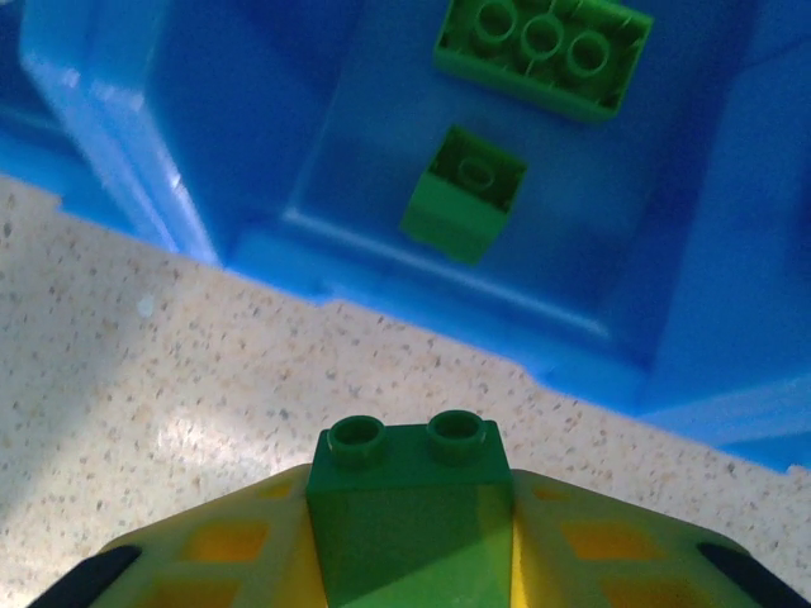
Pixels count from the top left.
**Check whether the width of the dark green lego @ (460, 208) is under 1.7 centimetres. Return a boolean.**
False

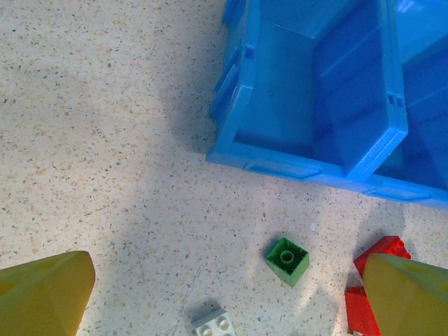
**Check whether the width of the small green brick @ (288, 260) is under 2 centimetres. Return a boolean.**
False

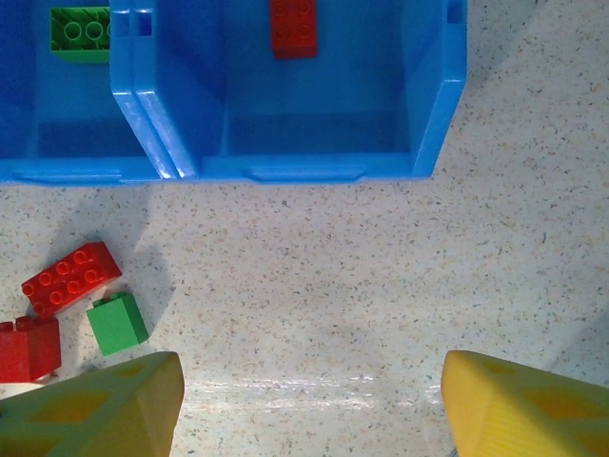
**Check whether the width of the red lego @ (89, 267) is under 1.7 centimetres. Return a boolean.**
False

